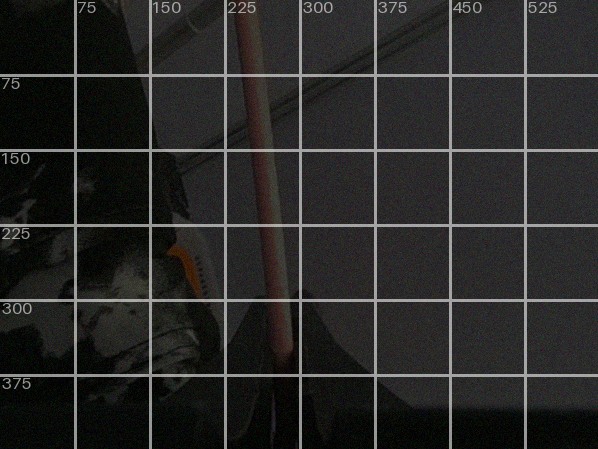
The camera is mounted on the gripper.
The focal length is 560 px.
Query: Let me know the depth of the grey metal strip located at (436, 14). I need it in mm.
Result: 998
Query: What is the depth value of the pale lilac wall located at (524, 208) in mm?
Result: 892
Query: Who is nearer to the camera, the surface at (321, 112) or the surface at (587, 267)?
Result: surface at (587, 267)
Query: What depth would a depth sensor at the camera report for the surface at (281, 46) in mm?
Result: 981
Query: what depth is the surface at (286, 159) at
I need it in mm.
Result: 1103
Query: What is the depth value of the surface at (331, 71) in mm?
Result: 1078
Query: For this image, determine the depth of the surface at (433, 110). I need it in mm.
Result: 993
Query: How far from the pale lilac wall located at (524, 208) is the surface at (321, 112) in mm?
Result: 422
